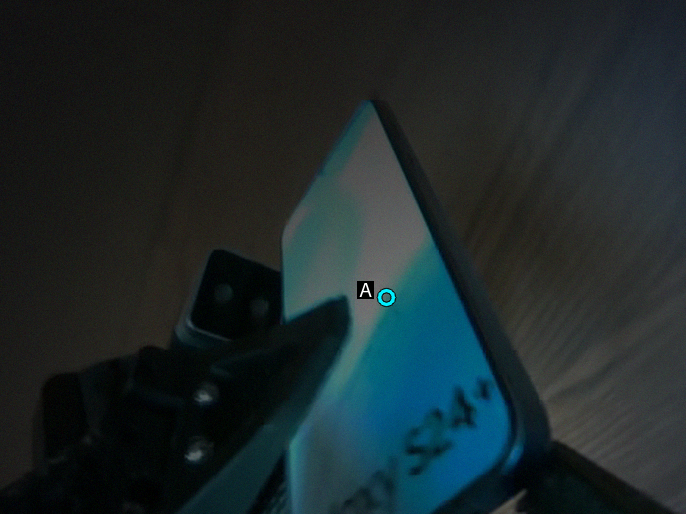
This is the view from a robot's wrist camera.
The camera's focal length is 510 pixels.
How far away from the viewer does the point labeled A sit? That's 13.2 centimeters.
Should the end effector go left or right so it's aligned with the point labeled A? It's right for the point labeled A.
